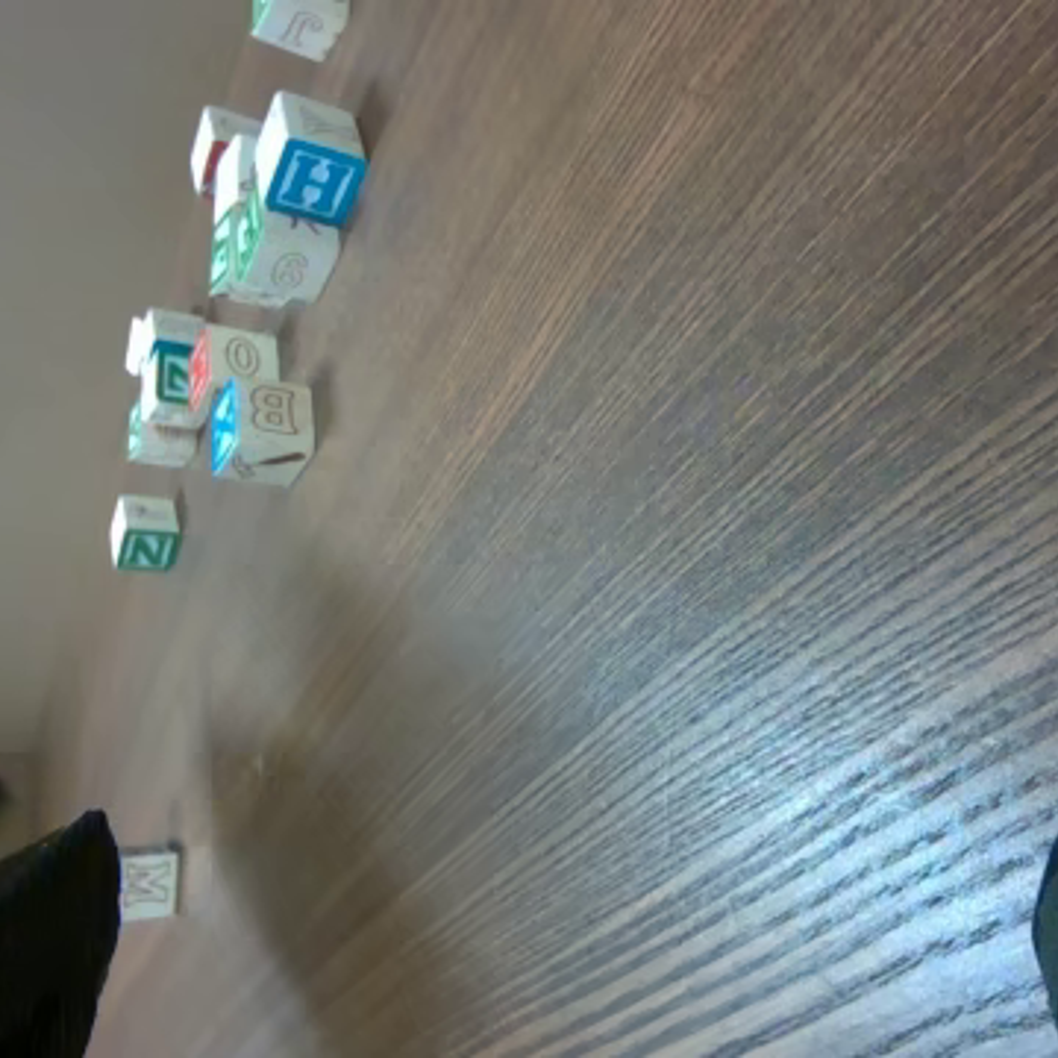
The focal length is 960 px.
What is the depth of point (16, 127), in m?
0.52
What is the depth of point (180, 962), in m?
0.45
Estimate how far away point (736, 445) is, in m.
0.17
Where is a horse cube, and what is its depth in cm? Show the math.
Position in the image: (257, 430)
Endpoints: (212, 429), (311, 437)
Span in the image = √((311 - 212)² + (437 - 429)²) = 99 px
Actual span ≈ 3.7 cm
Depth = focal length · actual span / span in the image = 960 · 3.7 / 99 = 35.9 cm
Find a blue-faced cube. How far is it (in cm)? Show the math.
Position in the image: (310, 151)
Endpoints: (292, 214), (329, 106)
Span in the image = √((329 - 292)² + (214 - 106)²) = 114 px
Actual span ≈ 4.1 cm
Depth = focal length · actual span / span in the image = 960 · 4.1 / 114 = 34.5 cm
